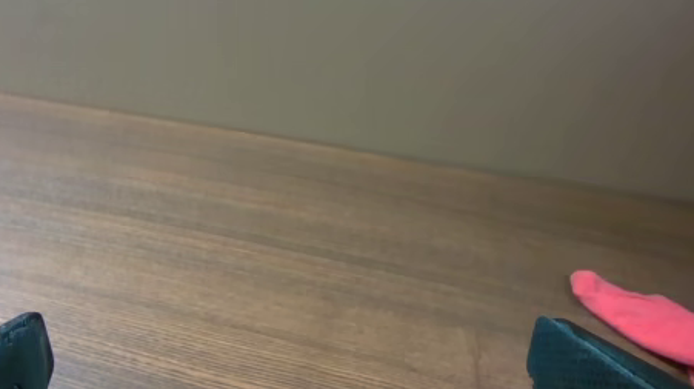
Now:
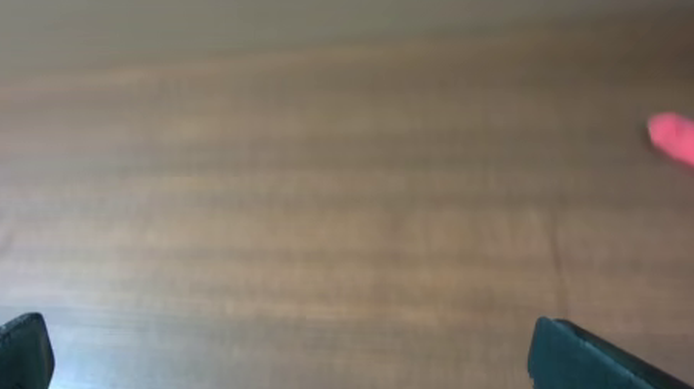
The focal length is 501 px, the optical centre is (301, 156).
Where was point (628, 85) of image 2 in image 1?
[557, 239]
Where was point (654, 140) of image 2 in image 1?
[575, 292]
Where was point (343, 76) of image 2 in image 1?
[304, 168]
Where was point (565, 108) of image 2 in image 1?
[501, 245]
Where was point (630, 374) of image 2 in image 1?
on the gripper
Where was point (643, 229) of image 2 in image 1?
hidden
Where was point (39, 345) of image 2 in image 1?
on the gripper
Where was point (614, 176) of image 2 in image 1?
[538, 315]
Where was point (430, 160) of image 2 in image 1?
[372, 262]
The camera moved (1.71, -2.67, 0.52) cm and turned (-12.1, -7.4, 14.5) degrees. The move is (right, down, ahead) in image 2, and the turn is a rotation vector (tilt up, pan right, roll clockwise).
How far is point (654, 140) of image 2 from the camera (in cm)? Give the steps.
In image 1: (575, 292)
Lens distortion: small
Without the rotation = (575, 292) rotated by (12.1, 7.4, -14.5) degrees = (673, 106)
Parallax in y = 106 - 140 = -34 px
Pixels from centre = 106 - 156 = -50 px
Depth = (focal length * move down - pixels from centre * move ahead) / parallax = (501 * (-2.67) - (-50) * 0.52) / (-34) = (-1337.67 - (-26)) / (-34) = -1311.67 / (-34) = 38.6 cm
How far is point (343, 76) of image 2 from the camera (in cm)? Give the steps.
In image 1: (304, 168)
Lens distortion: small
Without the rotation = (304, 168) rotated by (12.1, 7.4, -14.5) degrees = (359, 52)
Parallax in y = 52 - 76 = -24 px
Pixels from centre = 52 - 156 = -104 px
Depth = (focal length * move down - pixels from centre * move ahead) / parallax = (501 * (-2.67) - (-104) * 0.52) / (-24) = (-1337.67 - (-54.08)) / (-24) = -1283.59 / (-24) = 53.5 cm
